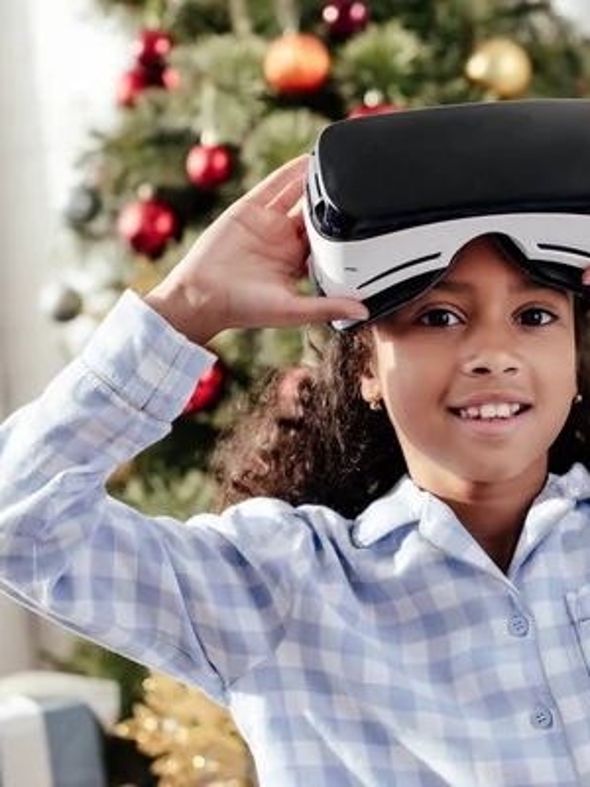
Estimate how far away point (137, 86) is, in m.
2.092
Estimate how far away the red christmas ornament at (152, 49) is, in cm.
207.2
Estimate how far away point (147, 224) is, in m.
1.973
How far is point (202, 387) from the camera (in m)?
1.932
